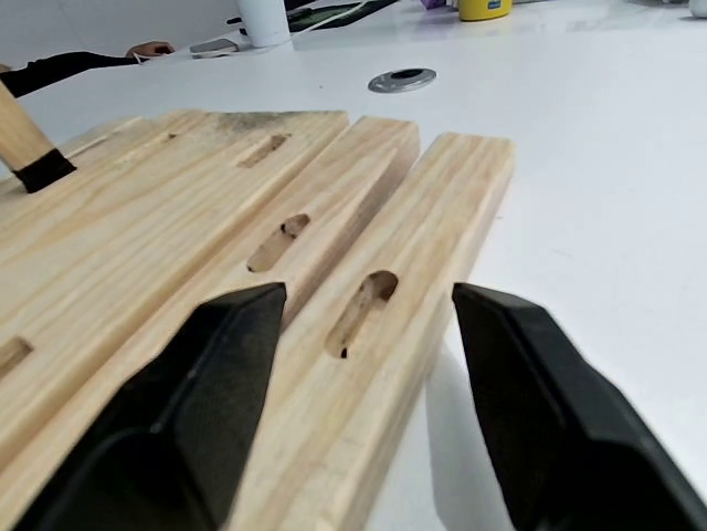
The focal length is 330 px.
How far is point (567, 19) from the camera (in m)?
0.381
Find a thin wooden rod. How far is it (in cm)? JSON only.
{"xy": [20, 133], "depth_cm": 17.7}
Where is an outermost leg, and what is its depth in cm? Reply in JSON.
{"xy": [420, 256], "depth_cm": 10.5}
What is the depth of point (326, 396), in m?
0.077
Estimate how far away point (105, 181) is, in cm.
17.7
